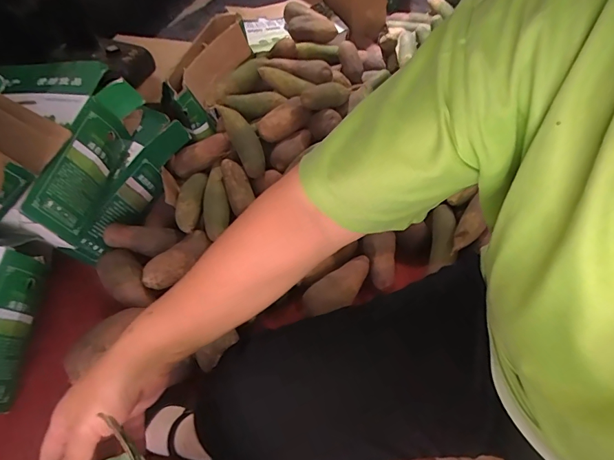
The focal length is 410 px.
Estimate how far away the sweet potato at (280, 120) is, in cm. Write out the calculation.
Endpoints: (259, 136), (305, 107)
Physical size ≈ 12.8 cm
Apparent size = √((305 − 259)² + (136 − 107)²) = 54 px
Distance = focal length × physical size ÷ apparent size = 410 × 12.8 ÷ 54 = 97.2 cm
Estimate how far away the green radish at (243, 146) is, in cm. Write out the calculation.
Endpoints: (222, 105), (258, 177)
Physical size ≈ 18.3 cm
Apparent size = √((258 − 222)² + (177 − 105)²) = 80 px
Distance = focal length × physical size ÷ apparent size = 410 × 18.3 ÷ 80 = 93.8 cm
